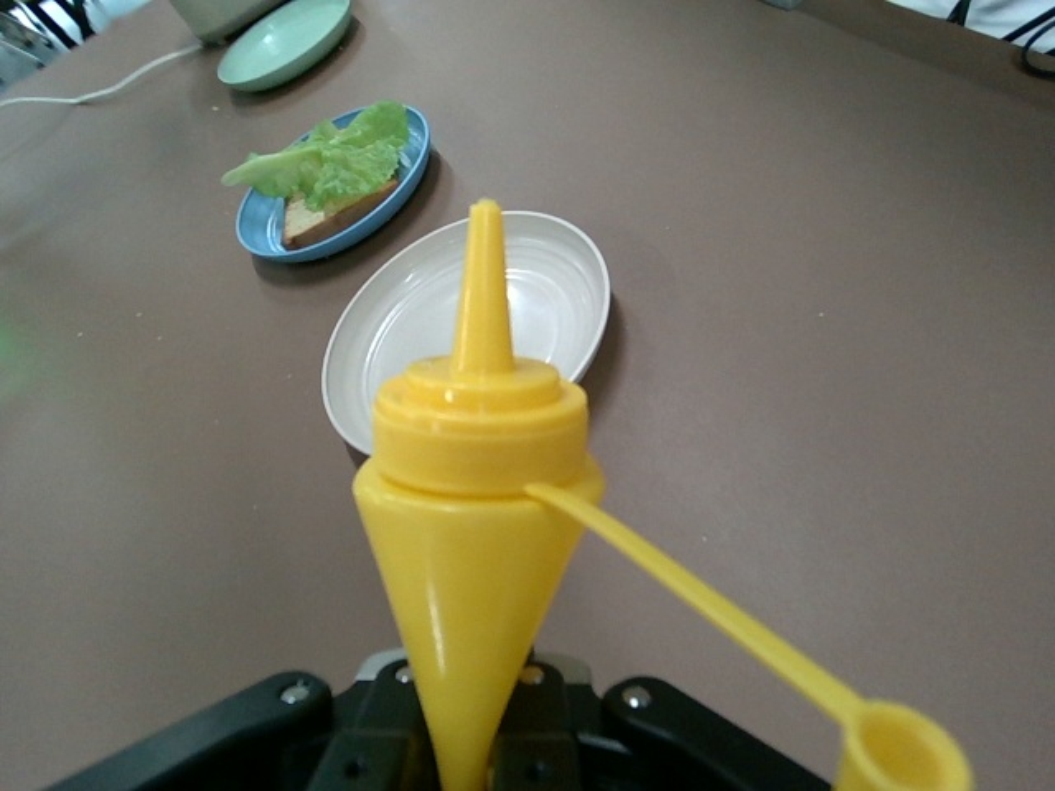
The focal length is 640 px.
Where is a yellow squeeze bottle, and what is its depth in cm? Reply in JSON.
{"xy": [478, 424], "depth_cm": 10.4}
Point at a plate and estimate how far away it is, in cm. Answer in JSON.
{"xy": [398, 322], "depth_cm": 45.2}
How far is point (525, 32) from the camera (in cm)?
64.6
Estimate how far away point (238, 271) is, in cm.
58.5
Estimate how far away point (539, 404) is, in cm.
11.1
